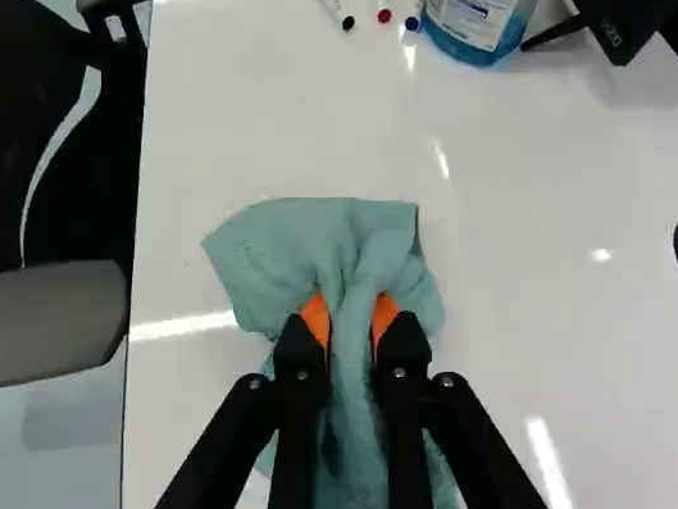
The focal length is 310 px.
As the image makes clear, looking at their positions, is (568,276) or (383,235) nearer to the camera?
(383,235)

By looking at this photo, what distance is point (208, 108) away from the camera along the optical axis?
0.331 meters

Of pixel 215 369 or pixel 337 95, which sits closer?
pixel 215 369

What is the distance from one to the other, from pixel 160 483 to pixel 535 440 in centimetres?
26.2

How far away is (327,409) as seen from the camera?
12.3 cm

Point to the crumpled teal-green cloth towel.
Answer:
[265,245]

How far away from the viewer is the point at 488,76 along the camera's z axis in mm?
324

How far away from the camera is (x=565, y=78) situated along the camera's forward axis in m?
0.317

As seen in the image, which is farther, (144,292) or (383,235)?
(144,292)

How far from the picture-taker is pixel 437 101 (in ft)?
1.034

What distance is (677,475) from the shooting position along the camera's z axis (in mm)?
195

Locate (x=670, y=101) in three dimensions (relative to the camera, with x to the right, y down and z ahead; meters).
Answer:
(0.348, -0.160, 0.299)

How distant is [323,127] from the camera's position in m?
0.312

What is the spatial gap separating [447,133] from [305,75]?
6.68 inches

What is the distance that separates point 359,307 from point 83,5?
2.426ft

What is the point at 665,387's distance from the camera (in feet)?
0.703

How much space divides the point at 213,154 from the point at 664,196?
0.428m

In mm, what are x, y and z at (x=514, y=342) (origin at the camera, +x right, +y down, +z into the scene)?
(135, 68, 232)
